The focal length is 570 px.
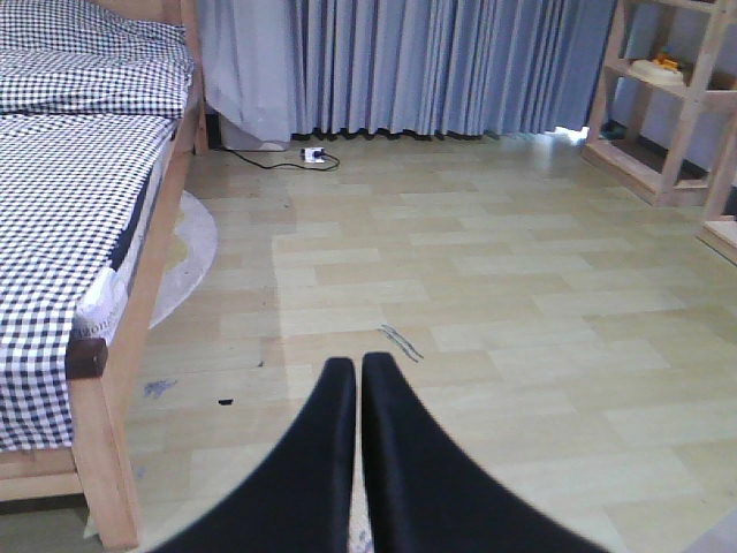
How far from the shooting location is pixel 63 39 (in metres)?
2.138

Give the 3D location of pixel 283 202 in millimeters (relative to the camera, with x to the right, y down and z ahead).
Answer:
(-307, -214, 2379)

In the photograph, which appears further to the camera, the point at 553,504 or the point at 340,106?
the point at 340,106

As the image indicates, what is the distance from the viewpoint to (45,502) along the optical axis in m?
1.120

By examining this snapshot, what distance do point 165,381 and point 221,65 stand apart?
1.732 meters

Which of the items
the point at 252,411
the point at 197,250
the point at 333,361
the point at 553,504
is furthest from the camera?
the point at 197,250

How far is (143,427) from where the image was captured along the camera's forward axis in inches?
50.80

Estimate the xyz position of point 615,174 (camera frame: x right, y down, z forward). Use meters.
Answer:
(1.248, -0.383, 2.789)

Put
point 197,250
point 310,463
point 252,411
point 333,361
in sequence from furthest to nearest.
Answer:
point 197,250 → point 252,411 → point 333,361 → point 310,463

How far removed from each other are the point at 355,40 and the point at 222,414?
82.96 inches

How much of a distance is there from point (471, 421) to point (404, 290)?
0.563 metres

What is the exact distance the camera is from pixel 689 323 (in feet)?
5.834

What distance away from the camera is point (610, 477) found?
1.252 m

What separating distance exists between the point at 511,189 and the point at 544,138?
0.864 m

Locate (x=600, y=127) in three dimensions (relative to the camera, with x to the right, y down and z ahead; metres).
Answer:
(1.267, -0.660, 3.006)

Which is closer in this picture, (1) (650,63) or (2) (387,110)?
(1) (650,63)

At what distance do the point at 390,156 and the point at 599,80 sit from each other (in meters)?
1.110

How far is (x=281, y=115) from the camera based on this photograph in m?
2.804

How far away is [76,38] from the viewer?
2.174 meters

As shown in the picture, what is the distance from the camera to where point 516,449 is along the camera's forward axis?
130.3 cm

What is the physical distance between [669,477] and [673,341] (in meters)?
0.543

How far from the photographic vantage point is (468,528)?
0.062 metres

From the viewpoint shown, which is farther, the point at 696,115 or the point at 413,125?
the point at 413,125
